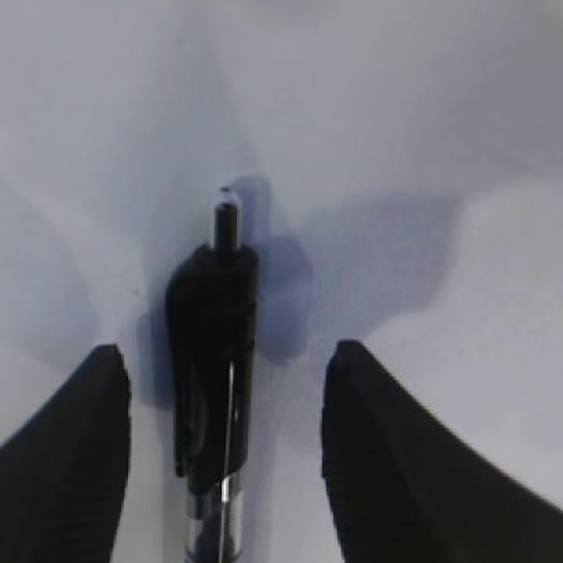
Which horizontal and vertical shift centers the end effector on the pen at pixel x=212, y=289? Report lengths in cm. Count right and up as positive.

(-0.1, +1.6)

